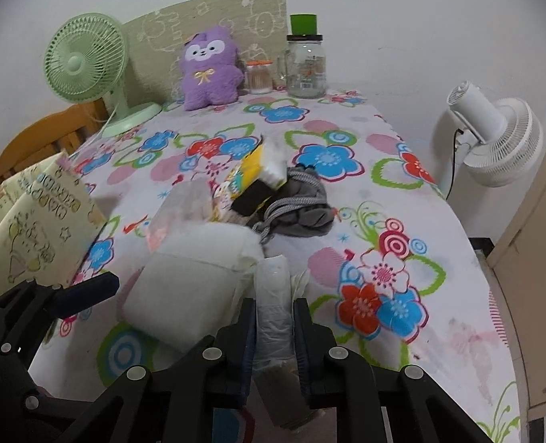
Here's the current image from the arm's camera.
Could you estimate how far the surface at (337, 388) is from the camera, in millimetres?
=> 62 millimetres.
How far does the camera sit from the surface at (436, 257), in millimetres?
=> 167 millimetres.
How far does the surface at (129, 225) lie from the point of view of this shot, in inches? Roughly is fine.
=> 9 inches.
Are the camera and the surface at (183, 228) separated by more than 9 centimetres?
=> Yes.
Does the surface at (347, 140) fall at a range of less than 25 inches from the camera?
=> Yes.
